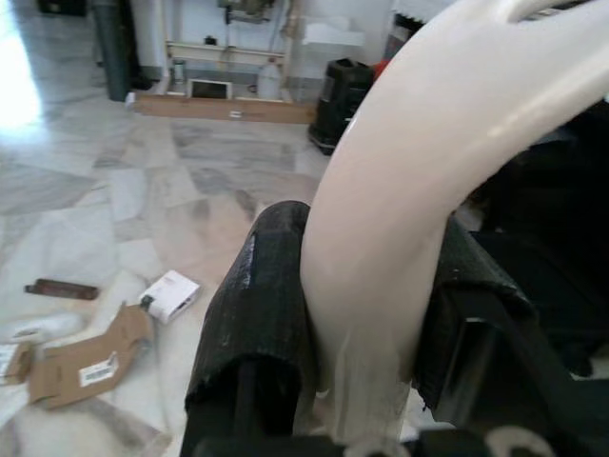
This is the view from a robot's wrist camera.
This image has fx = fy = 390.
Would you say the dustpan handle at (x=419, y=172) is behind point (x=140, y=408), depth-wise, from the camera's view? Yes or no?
No.
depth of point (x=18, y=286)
Approximately 106.8 centimetres.
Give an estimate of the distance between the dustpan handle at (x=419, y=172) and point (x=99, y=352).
Approximately 104.2 centimetres.
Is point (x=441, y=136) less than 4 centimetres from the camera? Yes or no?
No.
